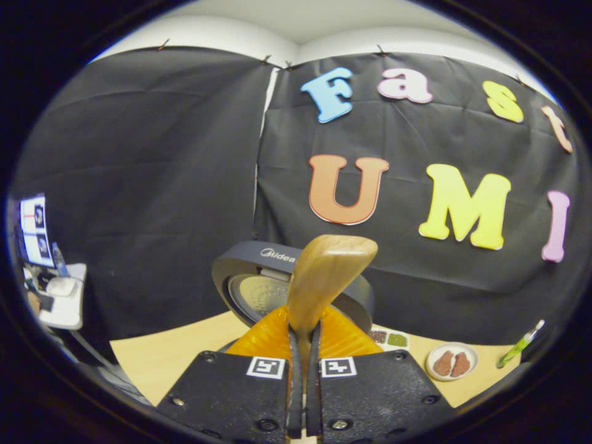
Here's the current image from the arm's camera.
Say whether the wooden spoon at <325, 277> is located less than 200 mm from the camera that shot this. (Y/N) Y
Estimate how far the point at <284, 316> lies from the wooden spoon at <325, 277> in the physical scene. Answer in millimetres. 57 mm
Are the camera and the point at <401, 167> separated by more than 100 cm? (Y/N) N
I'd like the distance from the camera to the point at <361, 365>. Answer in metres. 0.055 m
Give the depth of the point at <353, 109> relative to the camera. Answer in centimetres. 67.0 cm
